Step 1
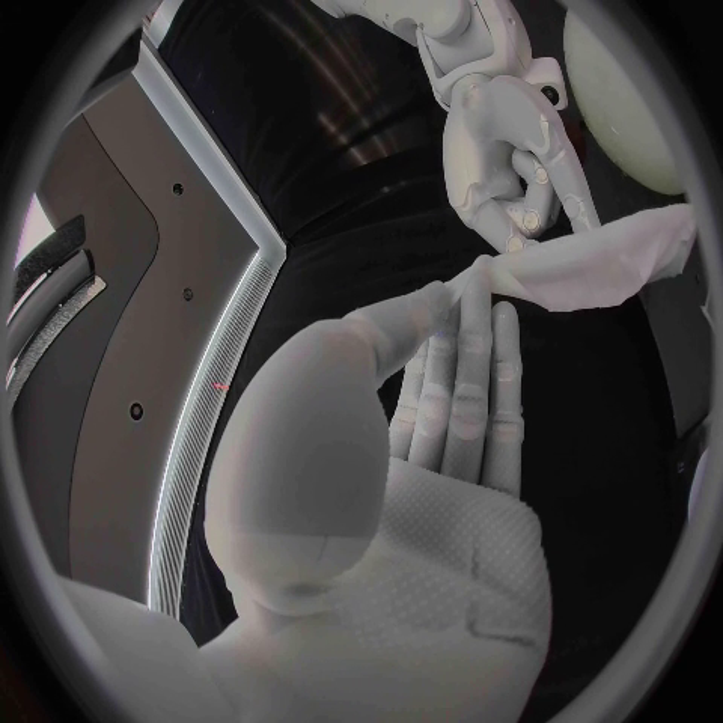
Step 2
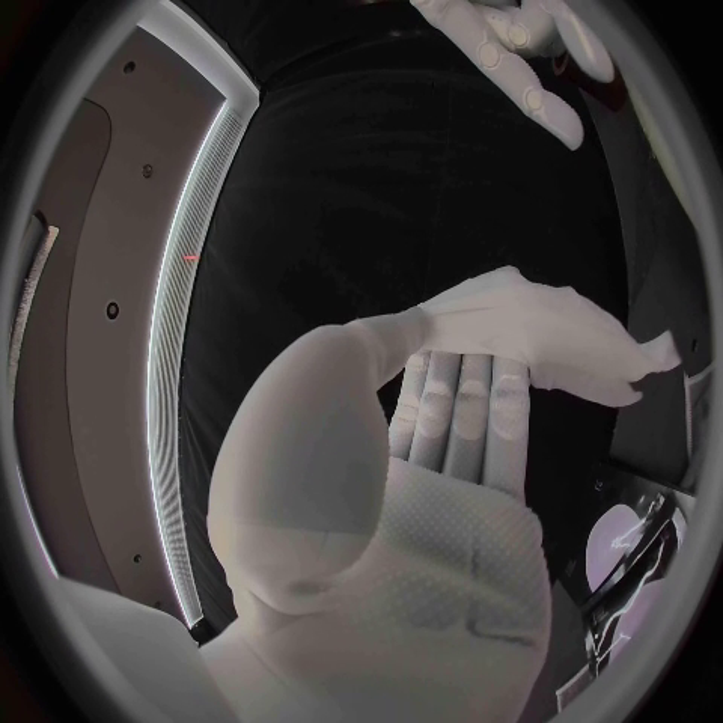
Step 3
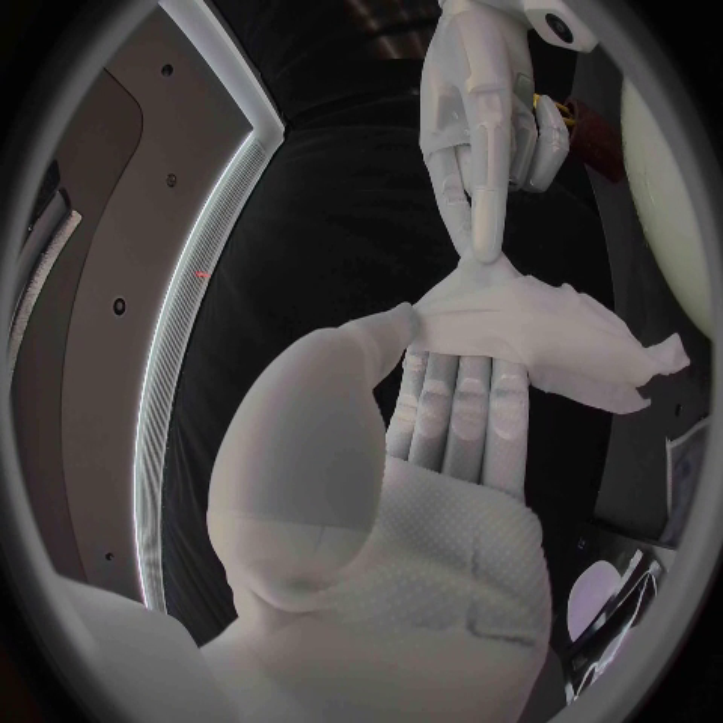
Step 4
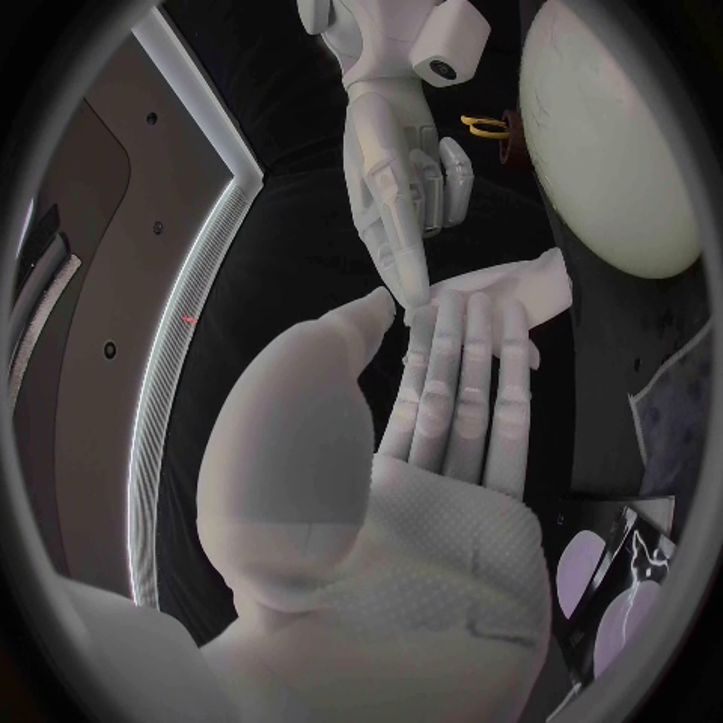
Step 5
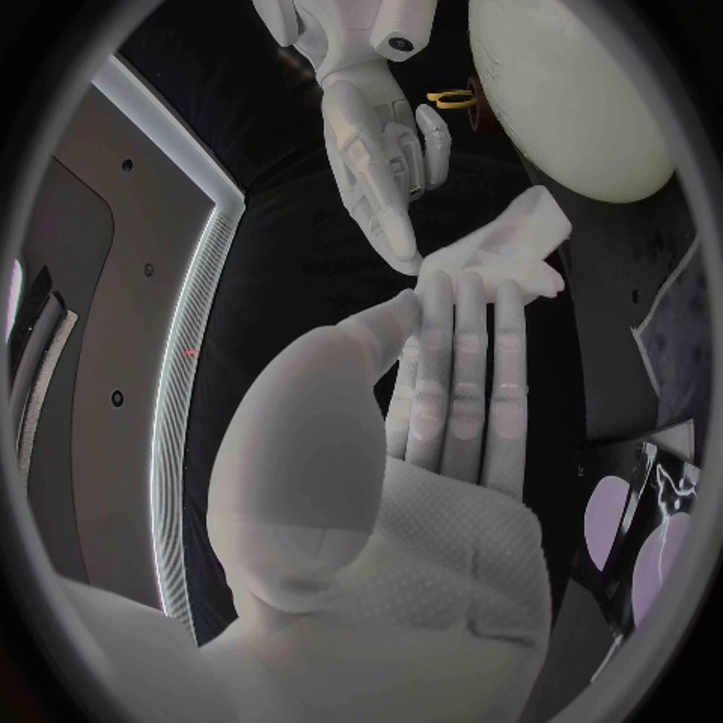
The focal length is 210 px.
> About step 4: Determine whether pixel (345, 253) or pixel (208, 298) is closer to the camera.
Pixel (345, 253).
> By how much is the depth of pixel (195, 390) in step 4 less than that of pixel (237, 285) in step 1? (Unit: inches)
11.5 inches.
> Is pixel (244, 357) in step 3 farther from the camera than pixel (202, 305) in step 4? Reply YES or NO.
NO.
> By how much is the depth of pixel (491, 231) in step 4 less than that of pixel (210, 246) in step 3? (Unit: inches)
11.9 inches.
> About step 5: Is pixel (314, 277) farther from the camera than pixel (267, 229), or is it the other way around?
Pixel (267, 229).
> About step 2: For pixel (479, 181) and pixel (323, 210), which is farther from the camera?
Pixel (323, 210).
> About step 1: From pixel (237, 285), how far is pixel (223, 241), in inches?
9.9 inches.
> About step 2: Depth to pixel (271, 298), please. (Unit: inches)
27.5 inches.
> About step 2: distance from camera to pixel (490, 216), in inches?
17.9 inches.
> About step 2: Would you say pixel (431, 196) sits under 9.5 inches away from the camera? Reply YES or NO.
NO.
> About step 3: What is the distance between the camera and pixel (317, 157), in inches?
35.0 inches.
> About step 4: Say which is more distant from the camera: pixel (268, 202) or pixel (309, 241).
Pixel (268, 202).
